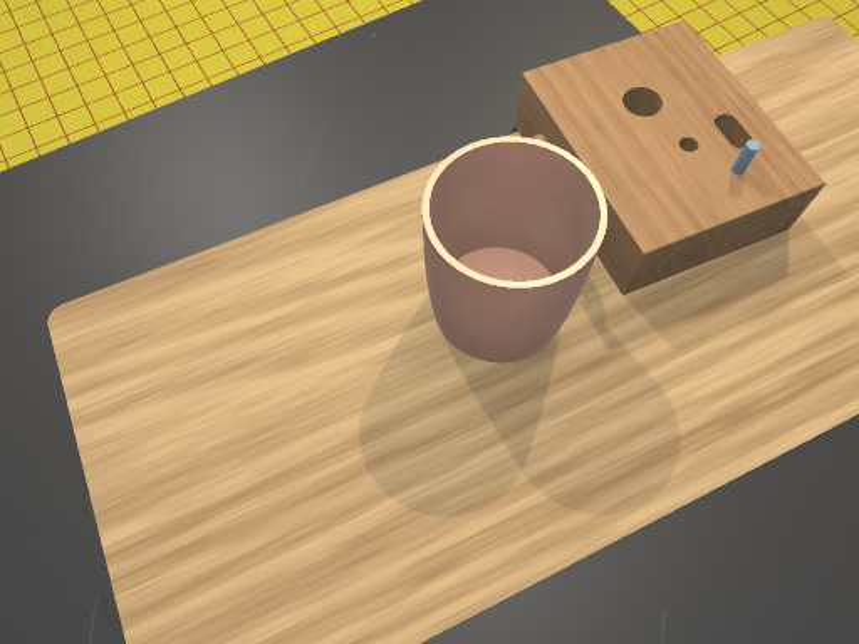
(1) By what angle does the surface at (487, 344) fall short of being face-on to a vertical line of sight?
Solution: About 85 degrees.
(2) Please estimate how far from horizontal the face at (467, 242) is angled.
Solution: About 84 degrees.
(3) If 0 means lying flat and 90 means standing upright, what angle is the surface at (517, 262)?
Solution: About 1 degree.
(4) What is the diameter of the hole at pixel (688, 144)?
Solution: About 12 mm.
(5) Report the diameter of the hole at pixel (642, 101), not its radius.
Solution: About 25 mm.
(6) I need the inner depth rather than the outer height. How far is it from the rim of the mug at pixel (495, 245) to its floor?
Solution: About 92 mm.
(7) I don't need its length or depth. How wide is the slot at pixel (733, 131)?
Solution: About 14 mm.
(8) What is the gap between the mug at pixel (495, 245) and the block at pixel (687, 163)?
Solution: About 24 mm.
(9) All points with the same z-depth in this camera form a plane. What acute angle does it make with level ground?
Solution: About 27 degrees.
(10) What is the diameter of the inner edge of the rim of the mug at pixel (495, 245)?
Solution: About 83 mm.
